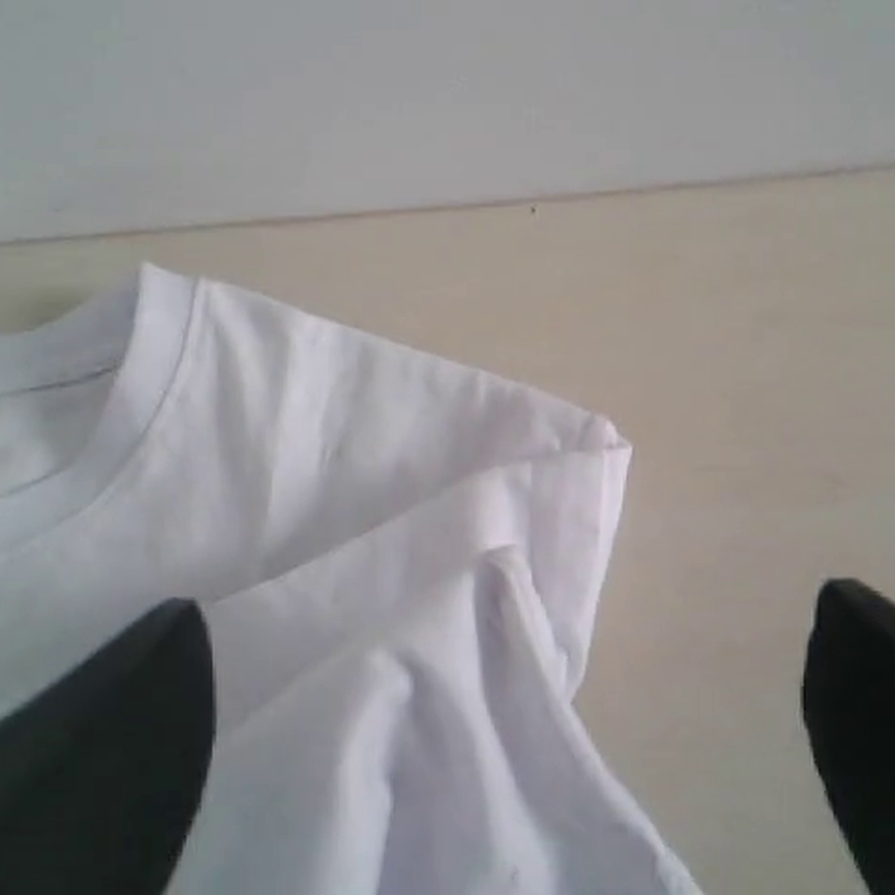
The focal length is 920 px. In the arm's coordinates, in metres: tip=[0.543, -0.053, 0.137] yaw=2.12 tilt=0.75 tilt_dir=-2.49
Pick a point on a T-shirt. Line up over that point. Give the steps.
T-shirt: pixel (385, 517)
Where the gripper would land: (542, 723)
Error right in the picture ≈ -0.048 m
Error up in the picture ≈ 0.059 m
Picture right, in the arm's axes = (cos(yaw), sin(yaw)) = (cos(2.12), sin(2.12)) = (-0.522, 0.853)
Picture up, in the arm's axes = (-sin(yaw), cos(yaw)) = (-0.853, -0.522)
Move = error right × picture right + error up × picture up = -0.048 × (-0.522, 0.853) + 0.059 × (-0.853, -0.522) = (-0.025, -0.072) m
New position = tip + move = (0.543, -0.053) + (-0.025, -0.072) = (0.518, -0.125) m
Distance to move = √((-0.025)² + (-0.072)²) = 0.076 m
Lined up already (within 0.02 m)? 0.076 ≥ 0.02, so no
